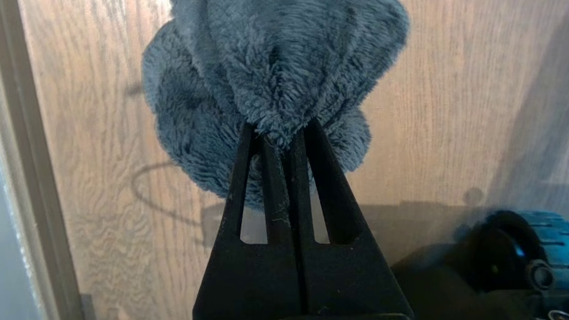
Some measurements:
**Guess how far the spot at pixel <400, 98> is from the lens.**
20.7in

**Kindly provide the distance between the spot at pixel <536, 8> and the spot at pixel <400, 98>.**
6.9in

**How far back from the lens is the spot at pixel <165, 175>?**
21.7in

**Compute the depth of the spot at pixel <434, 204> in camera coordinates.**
23.6in

